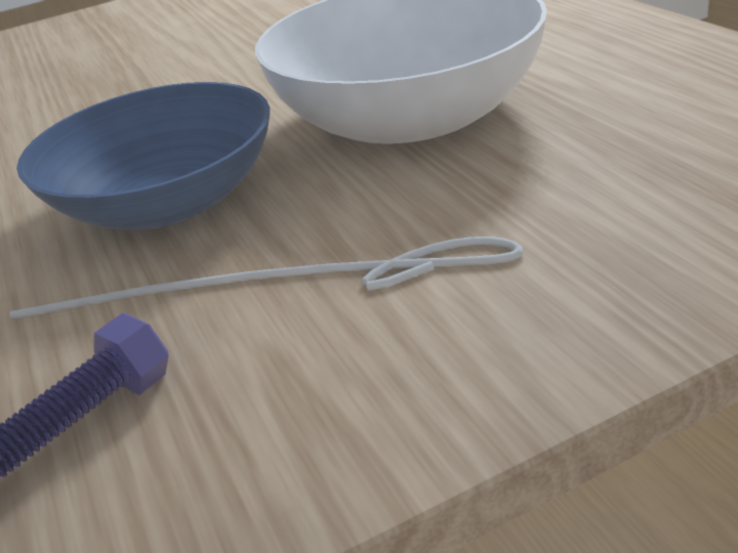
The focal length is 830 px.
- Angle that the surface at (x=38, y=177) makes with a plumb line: 27°
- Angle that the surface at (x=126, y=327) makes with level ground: 0°
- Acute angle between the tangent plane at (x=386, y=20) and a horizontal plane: 66°
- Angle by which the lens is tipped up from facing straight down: 55°
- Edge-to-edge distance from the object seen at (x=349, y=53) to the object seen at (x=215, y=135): 9 mm
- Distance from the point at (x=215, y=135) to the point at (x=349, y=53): 135 mm
